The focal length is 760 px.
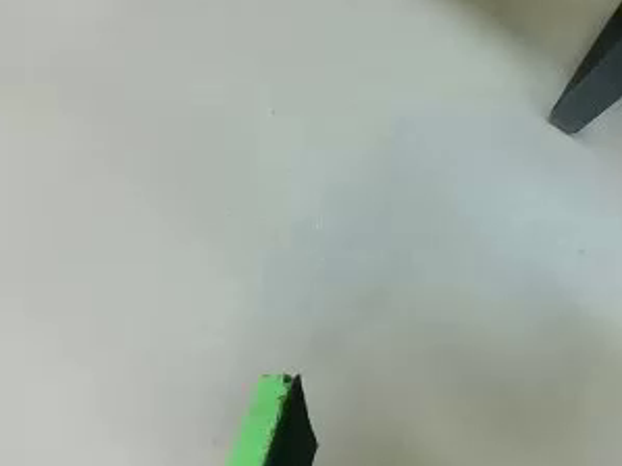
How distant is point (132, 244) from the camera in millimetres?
247

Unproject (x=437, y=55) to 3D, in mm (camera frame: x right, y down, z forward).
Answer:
(41, -57, 238)

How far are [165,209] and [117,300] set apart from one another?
34 millimetres

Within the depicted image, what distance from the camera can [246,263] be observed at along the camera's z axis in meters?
0.242

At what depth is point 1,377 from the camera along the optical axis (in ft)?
0.822

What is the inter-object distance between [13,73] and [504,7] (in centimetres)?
17.3

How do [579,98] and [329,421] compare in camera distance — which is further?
[329,421]

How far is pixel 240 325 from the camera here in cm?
24.1

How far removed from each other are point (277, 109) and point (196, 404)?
9.9 cm

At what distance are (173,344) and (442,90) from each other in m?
0.120

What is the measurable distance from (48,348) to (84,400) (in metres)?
0.021

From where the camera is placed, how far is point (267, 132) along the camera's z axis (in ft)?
0.797

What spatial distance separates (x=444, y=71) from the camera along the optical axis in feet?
0.778

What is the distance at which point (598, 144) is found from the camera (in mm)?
231

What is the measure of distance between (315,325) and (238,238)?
1.46 inches

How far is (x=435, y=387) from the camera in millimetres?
233

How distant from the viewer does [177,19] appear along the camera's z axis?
0.814ft

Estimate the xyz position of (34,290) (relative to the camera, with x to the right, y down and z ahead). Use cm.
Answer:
(-9.6, 2.1, 25.0)

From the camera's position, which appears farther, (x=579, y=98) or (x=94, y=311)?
(x=94, y=311)

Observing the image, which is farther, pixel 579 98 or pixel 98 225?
pixel 98 225

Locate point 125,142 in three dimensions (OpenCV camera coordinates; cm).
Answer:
(-6.3, -2.9, 24.8)
